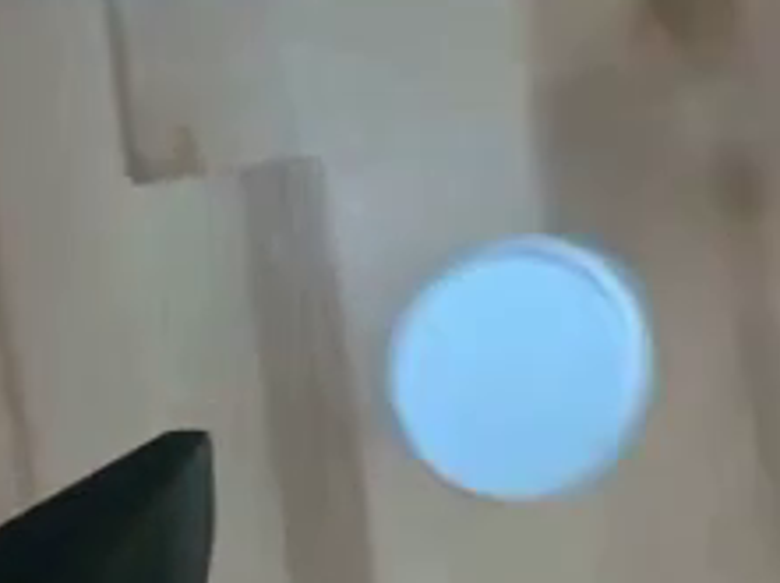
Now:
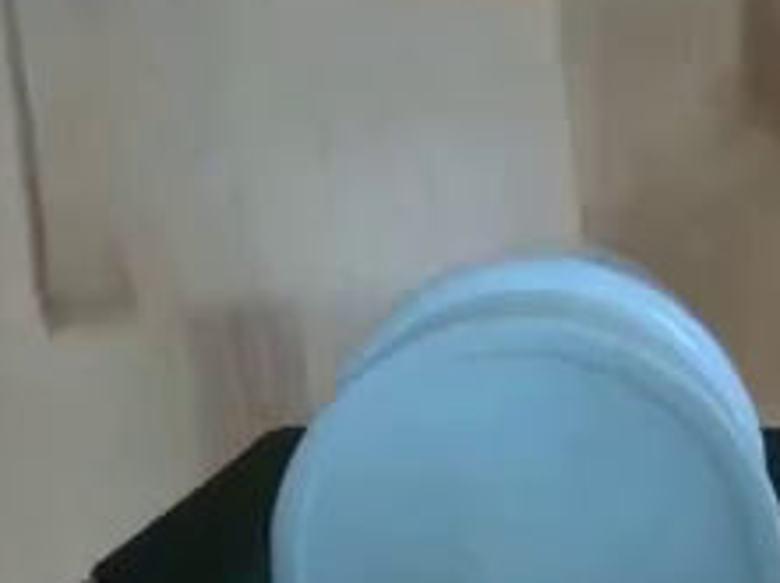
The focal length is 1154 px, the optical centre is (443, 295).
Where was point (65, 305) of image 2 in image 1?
[147, 165]
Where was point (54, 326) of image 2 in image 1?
[138, 181]
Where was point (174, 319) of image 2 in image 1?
[229, 175]
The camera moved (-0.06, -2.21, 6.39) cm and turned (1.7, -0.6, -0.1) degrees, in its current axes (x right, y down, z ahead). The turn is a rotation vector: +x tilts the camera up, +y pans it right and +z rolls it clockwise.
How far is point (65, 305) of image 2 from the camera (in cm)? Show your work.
Match in image 1: (147, 165)
Lens distortion: small
With the camera's turn undone = (147, 165) rotated by (-1.7, 0.6, 0.1) degrees = (161, 199)
Parallax in y = 199 - 305 = -106 px
Pixels from centre = 199 - 295 = -96 px
Depth = (focal length * move down - pixels from centre * move ahead) / parallax = (1154 * (-2.21) - (-96) * 6.39) / (-106) = (-2550.34 - (-613.44)) / (-106) = -1936.9 / (-106) = 18.3 cm
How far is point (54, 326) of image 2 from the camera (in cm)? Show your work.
Match in image 1: (138, 181)
Lens distortion: small
With the camera's turn undone = (138, 181) rotated by (-1.7, 0.6, 0.1) degrees = (152, 215)
Parallax in y = 215 - 326 = -111 px
Pixels from centre = 215 - 295 = -80 px
Depth = (focal length * move down - pixels from centre * move ahead) / parallax = (1154 * (-2.21) - (-80) * 6.39) / (-111) = (-2550.34 - (-511.2)) / (-111) = -2039.14 / (-111) = 18.4 cm
